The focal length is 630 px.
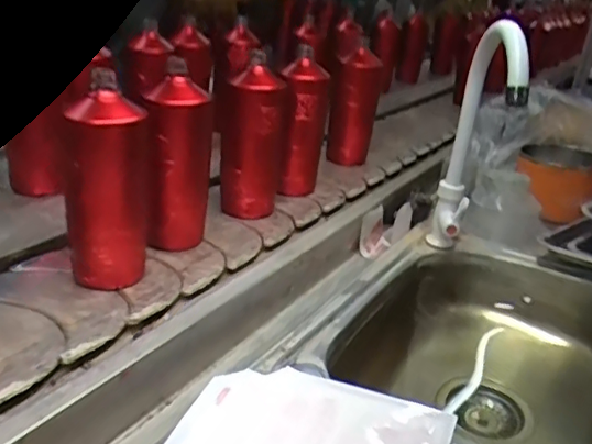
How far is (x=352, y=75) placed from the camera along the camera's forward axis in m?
1.081

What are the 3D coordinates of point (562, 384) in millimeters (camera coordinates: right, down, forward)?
(327, 199, 772)

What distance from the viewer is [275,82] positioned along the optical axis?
817 millimetres

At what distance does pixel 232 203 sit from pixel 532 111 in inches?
21.82

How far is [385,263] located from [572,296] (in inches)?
10.49

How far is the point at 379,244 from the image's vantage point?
3.127 feet

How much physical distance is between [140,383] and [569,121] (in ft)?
2.800

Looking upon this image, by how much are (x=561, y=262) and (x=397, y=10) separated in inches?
68.29

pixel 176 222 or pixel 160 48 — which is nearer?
pixel 176 222

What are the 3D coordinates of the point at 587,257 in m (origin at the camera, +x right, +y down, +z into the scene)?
(0.374, 0.046, 0.809)

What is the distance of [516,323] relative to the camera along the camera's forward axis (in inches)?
31.47

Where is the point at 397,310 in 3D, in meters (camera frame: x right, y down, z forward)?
(0.151, 0.131, 0.933)

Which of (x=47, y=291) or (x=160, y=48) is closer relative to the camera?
(x=47, y=291)

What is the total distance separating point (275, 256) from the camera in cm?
71.7

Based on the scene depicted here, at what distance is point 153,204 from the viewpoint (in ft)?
2.321

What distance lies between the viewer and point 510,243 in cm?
89.3

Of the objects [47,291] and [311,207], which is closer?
[47,291]

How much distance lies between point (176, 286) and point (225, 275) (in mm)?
68

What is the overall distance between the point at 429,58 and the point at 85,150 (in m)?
1.740

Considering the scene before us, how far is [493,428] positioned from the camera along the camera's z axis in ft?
2.207

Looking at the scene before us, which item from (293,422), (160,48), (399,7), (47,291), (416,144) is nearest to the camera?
(293,422)

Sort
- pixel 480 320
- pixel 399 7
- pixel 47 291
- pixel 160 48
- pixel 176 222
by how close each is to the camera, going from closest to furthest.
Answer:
pixel 47 291 < pixel 176 222 < pixel 480 320 < pixel 160 48 < pixel 399 7

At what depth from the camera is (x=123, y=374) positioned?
517 mm
